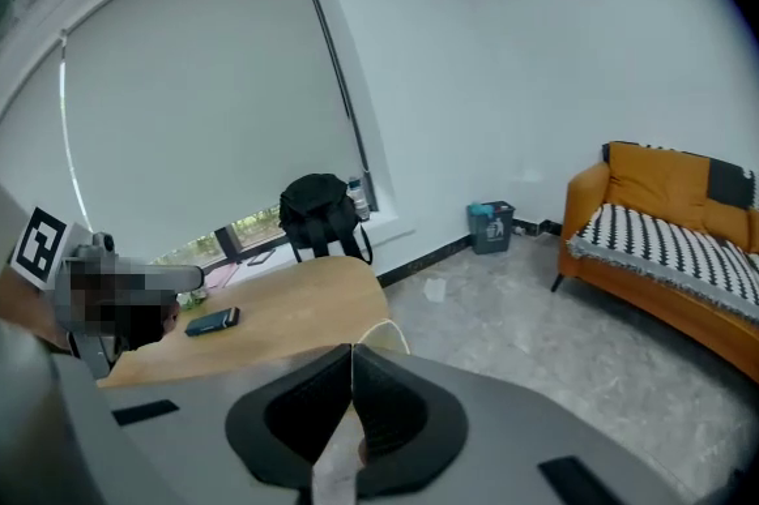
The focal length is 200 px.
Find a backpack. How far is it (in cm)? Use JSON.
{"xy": [318, 215], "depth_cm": 91.6}
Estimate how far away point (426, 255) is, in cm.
115.3
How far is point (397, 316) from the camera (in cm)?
90.1
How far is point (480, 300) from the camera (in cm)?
82.2
